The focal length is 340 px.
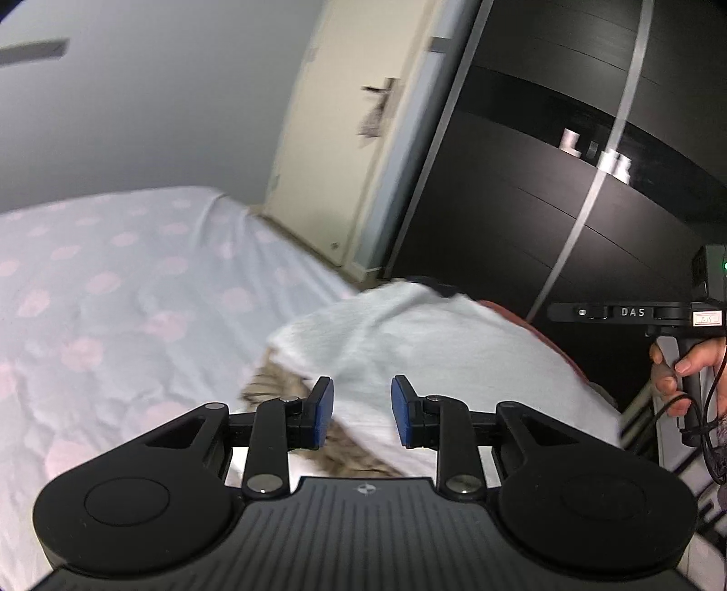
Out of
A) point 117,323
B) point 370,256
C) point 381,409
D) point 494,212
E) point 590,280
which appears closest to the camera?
point 381,409

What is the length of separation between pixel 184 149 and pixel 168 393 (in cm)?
166.9

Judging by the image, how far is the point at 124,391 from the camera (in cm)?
34.5

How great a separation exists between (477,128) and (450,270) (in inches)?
26.39

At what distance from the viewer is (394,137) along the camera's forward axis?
147.9 cm

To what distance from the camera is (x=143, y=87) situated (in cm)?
112.9

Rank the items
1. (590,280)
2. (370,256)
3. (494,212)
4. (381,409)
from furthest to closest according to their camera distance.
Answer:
(370,256) > (494,212) > (590,280) > (381,409)

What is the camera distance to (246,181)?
1.969m

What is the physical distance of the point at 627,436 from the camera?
2.847 feet

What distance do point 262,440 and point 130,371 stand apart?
423 millimetres

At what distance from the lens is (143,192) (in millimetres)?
877

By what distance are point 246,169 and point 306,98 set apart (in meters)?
0.580

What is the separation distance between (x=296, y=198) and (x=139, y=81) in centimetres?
120.4

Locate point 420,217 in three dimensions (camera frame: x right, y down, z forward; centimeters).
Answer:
(26.2, -41.5, 157.7)

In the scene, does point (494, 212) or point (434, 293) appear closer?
point (434, 293)

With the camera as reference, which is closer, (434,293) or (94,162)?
(434,293)

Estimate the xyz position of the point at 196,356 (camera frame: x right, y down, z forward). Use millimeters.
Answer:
(-245, 76, 445)

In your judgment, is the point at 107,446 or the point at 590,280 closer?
the point at 107,446

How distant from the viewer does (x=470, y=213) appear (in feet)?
4.619

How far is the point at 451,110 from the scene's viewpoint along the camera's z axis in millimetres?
1333

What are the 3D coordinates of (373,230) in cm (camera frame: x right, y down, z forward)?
(4.2, -37.5, 169.6)

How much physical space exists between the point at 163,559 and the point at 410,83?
5.611ft

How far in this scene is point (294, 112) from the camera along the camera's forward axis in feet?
6.027
